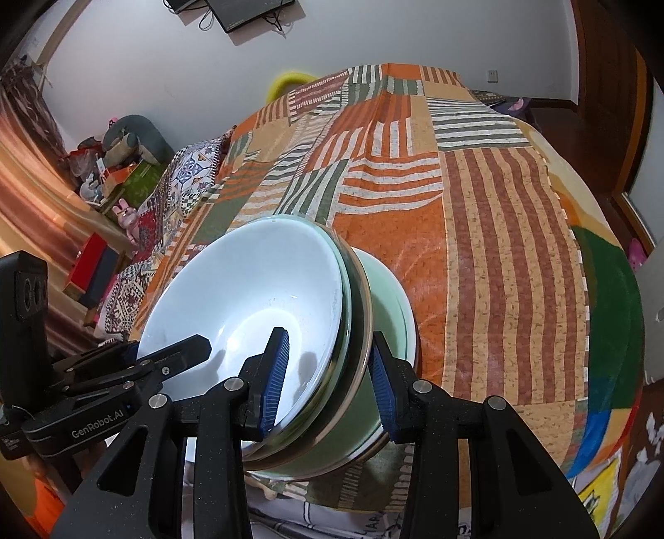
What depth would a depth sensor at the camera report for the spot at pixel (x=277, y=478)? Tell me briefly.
0.121 meters or so.
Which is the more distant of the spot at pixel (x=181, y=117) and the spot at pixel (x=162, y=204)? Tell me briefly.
Farther: the spot at pixel (x=181, y=117)
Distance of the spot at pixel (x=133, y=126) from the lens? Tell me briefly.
1.072 meters, roughly.
